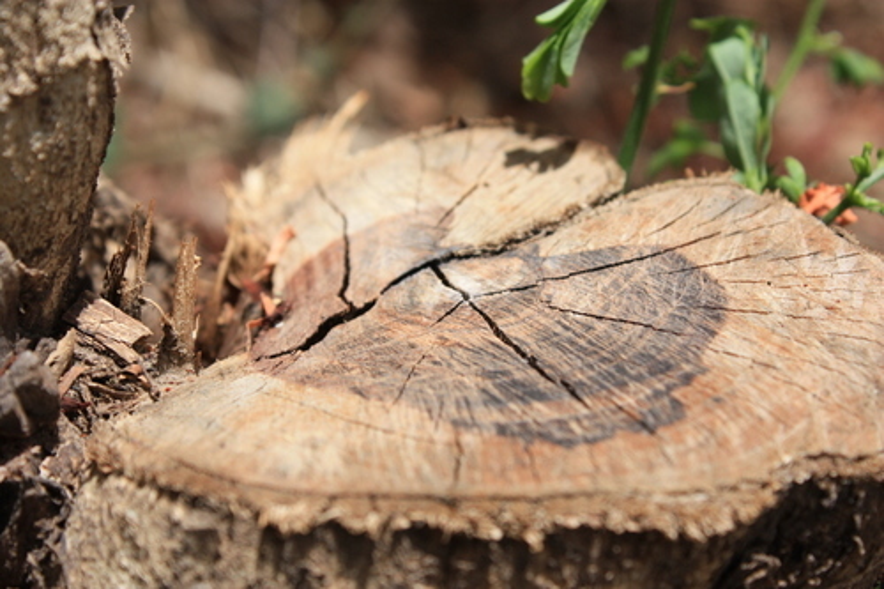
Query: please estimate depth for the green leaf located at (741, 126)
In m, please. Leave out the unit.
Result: 0.318
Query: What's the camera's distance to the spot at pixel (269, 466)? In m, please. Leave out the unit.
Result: 0.214
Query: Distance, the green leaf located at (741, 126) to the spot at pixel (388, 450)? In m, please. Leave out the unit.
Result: 0.147
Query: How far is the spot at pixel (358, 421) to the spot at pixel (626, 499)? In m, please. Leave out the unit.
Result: 0.048
